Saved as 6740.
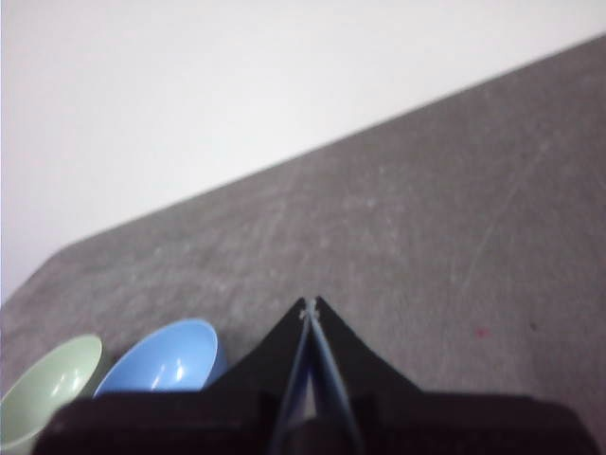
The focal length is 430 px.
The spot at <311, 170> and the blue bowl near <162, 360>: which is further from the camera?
spot at <311, 170>

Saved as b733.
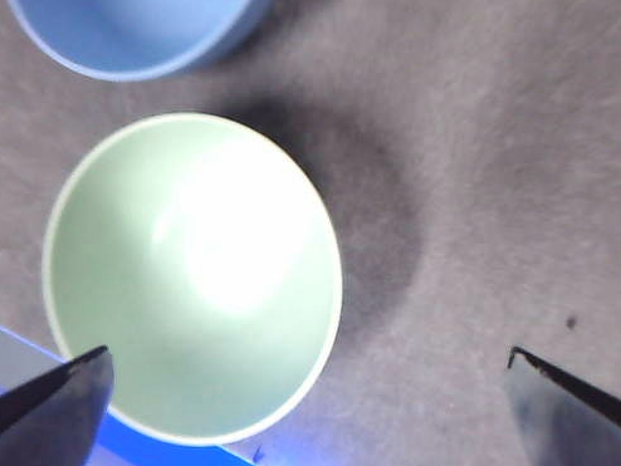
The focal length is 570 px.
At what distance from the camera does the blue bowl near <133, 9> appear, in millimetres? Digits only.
292

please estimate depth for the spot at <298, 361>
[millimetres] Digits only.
240

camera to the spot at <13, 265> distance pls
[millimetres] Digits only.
331

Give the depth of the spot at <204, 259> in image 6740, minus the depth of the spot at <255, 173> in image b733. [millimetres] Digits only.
368

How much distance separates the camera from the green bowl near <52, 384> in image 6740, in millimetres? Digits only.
507

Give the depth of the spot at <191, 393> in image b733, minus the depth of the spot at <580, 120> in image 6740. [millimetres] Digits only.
-234

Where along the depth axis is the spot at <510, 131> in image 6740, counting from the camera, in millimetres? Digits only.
540

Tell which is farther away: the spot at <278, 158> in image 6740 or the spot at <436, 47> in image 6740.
spot at <278, 158> in image 6740

